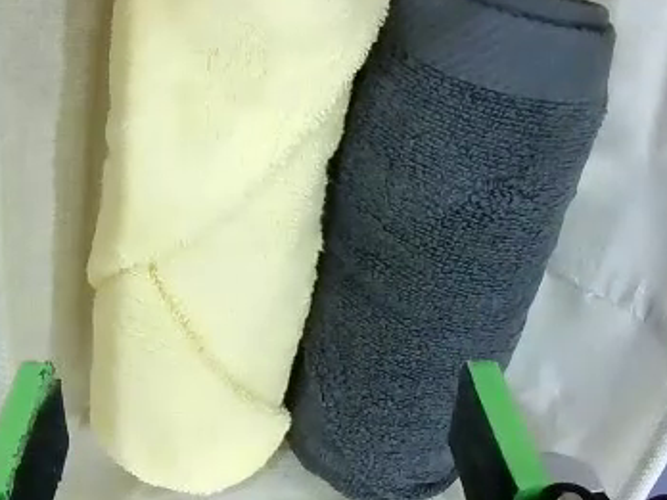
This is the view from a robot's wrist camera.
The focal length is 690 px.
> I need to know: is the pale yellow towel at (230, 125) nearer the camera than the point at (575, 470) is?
no
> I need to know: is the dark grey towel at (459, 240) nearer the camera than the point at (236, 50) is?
no
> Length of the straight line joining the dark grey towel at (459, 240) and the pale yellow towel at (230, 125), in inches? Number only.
3.0
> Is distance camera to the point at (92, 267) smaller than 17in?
yes
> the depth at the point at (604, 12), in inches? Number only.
7.6
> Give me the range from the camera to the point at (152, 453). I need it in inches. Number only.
9.2
